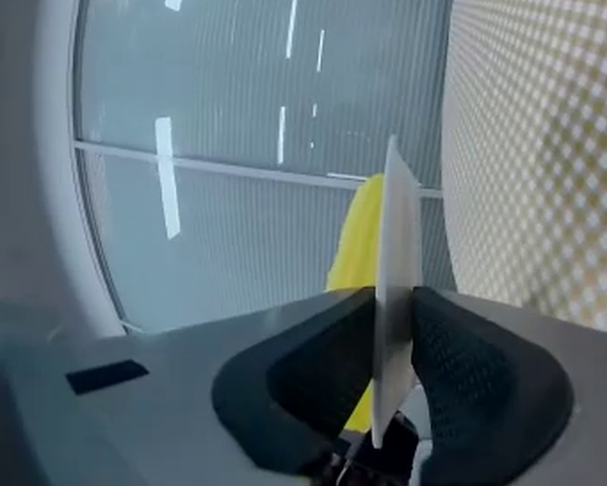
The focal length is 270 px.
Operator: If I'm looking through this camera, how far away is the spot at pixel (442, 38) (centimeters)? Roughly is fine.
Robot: About 55 cm
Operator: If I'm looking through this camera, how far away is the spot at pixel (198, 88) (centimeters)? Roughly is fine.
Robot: About 85 cm
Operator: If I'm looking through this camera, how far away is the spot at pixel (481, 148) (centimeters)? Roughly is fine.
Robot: About 33 cm
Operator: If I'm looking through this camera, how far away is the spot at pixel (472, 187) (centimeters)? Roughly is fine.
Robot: About 37 cm
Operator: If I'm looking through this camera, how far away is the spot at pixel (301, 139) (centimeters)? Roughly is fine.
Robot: About 83 cm
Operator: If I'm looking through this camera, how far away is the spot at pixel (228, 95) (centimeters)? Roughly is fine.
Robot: About 83 cm
